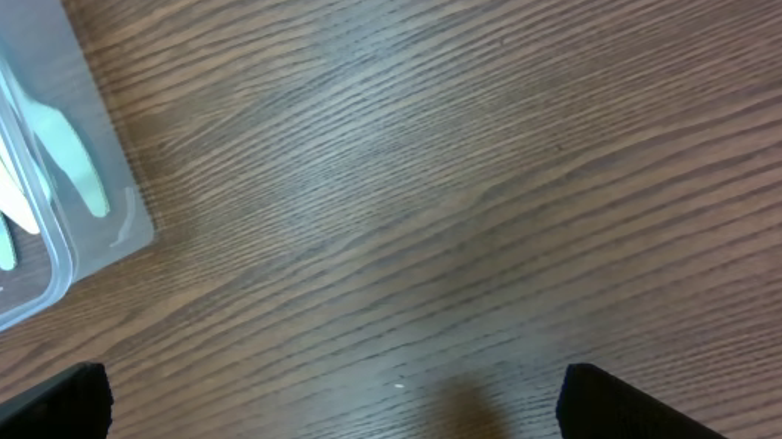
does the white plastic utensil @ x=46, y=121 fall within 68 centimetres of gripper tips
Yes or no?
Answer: Yes.
